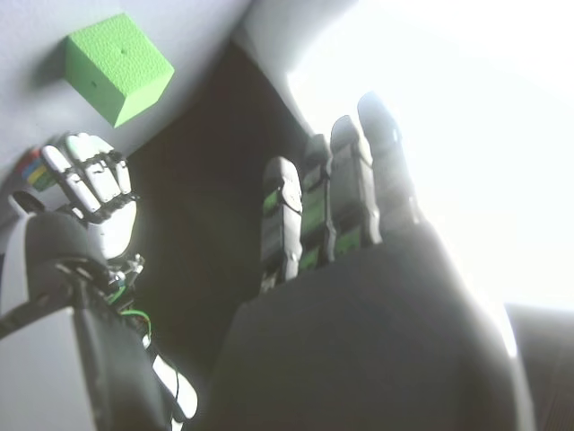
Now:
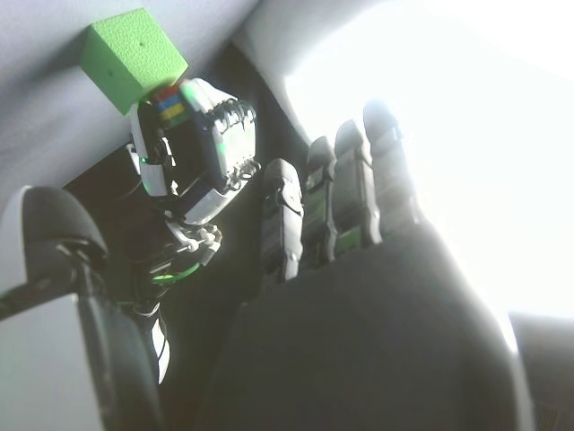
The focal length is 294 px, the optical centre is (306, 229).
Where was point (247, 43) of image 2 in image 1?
[247, 41]
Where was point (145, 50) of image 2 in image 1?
[127, 58]
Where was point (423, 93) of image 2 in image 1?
[433, 83]
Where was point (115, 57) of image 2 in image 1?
[95, 67]
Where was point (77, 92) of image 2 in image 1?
[67, 103]
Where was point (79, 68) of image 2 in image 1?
[64, 81]
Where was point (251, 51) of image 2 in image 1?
[251, 49]
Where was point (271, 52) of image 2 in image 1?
[271, 49]
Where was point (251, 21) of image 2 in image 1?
[249, 18]
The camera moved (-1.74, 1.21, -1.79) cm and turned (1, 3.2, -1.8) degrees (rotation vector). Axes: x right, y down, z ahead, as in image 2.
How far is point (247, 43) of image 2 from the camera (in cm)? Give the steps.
Match in image 1: (247, 41)
Lens distortion: small
With the camera's turn undone = (247, 41) rotated by (-1, -3.2, 1.8) degrees = (236, 44)
Parallax in x = 236 - 247 = -11 px
Pixels from centre = 236 - 306 = -70 px
Depth = (focal length × move right - pixels from centre × move ahead) / parallax = (294 × (-1.74) - (-70) × (-1.79)) / (-11) = (-511.56 - 125.3) / (-11) = -636.86 / (-11) = 57.9 cm
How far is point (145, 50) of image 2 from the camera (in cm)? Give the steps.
Match in image 1: (127, 58)
Lens distortion: small
With the camera's turn undone = (127, 58) rotated by (-1, -3.2, 1.8) degrees = (111, 53)
Parallax in x = 111 - 145 = -34 px
Pixels from centre = 111 - 306 = -195 px
Depth = (focal length × move right - pixels from centre × move ahead) / parallax = (294 × (-1.74) - (-195) × (-1.79)) / (-34) = (-511.56 - 349.05) / (-34) = -860.61 / (-34) = 25.3 cm
